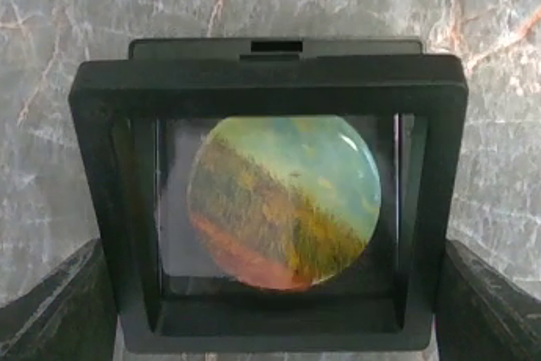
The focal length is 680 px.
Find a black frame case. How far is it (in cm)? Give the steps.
Pixel: (184, 79)
Edge pixels: (91, 196), (452, 196)
Size in pixels = 452 − 91 = 361 px
Real size ≈ 6.7 cm
Depth = focal length × real size / size in pixels = 680 × 6.7 / 361 = 12.6 cm
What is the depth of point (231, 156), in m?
0.144
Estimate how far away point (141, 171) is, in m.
0.135
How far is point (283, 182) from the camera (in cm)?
14.6
